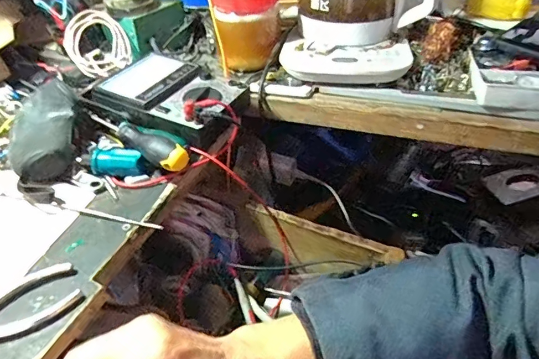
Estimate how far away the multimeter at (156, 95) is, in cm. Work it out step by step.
Edge pixels: (95, 83), (224, 129)
Actual span ≈ 16.7 cm
Span in pixels = √((224 − 95)² + (129 − 83)²) = 137 px
Focal length ≈ 440 px
Depth = focal length × actual span ÷ span in pixels = 440 × 16.7 ÷ 137 = 53.6 cm
